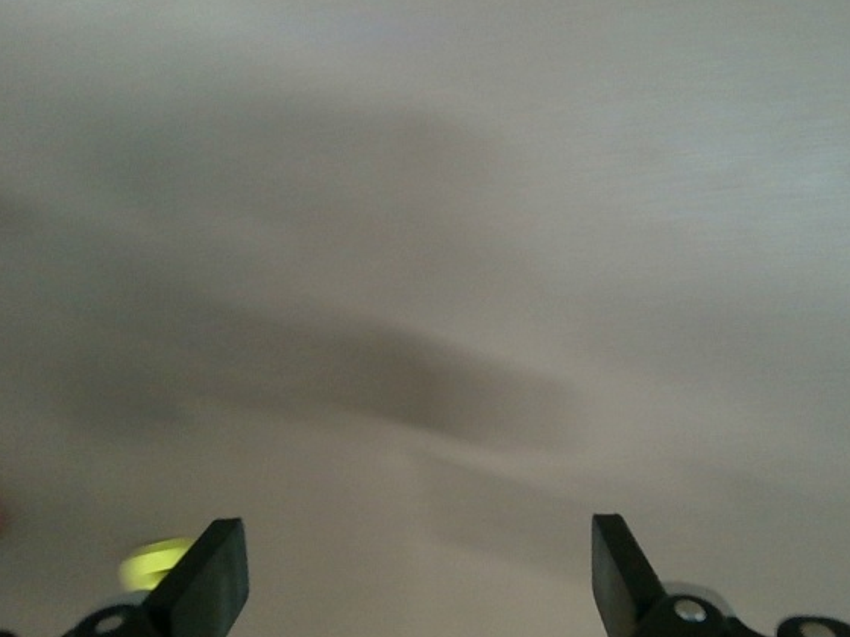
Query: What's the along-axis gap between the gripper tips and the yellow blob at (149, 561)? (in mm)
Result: Close to 65 mm.
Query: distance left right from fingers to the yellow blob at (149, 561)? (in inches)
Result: 4.4 in left or so.
